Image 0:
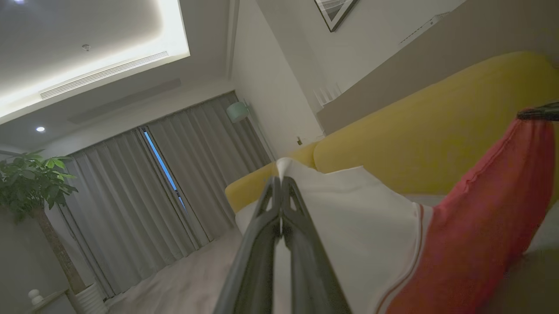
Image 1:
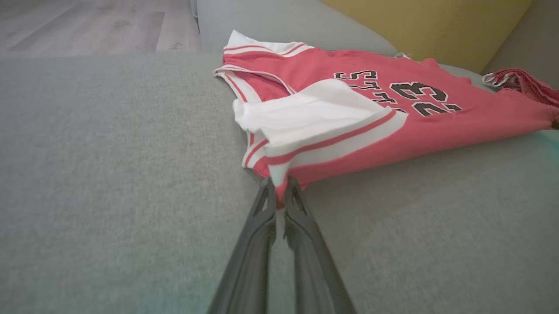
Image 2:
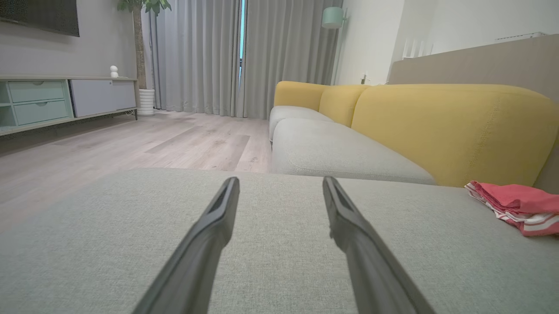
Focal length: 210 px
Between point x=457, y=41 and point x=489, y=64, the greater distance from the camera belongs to point x=457, y=41.
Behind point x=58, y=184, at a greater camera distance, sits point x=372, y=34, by 1.09 metres.
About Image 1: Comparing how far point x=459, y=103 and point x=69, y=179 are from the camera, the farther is point x=459, y=103.
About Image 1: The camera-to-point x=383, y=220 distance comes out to 0.14 metres.
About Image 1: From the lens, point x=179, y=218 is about 0.12 metres away.
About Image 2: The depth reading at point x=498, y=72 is 0.88 metres.
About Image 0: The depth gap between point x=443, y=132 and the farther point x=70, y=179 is 2.20 metres.
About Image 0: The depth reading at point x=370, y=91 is 1.20 metres.
